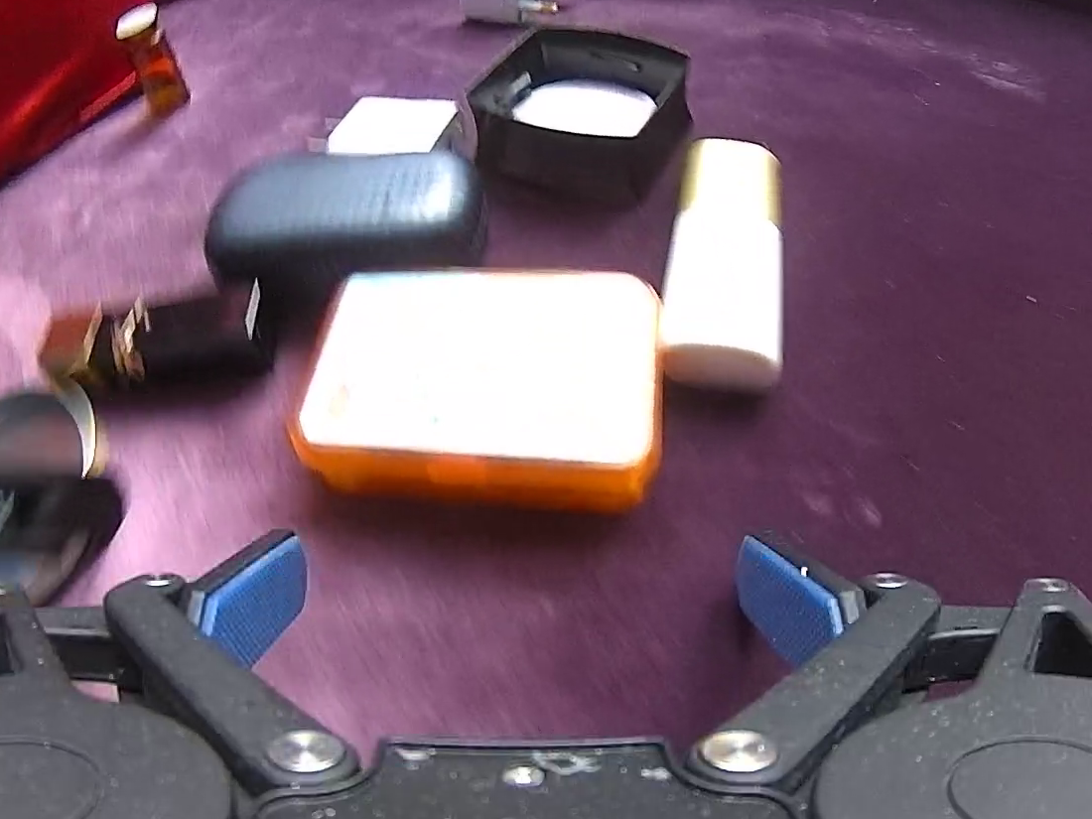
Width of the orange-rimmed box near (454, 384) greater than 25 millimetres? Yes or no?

Yes

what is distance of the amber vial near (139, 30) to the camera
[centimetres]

28 centimetres, roughly.

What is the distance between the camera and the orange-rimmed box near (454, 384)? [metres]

Somewhere near 0.17 metres.

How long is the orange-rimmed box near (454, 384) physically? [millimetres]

I make the orange-rimmed box near (454, 384) about 82 millimetres.

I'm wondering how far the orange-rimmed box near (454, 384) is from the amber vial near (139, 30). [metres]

I get 0.25 metres.

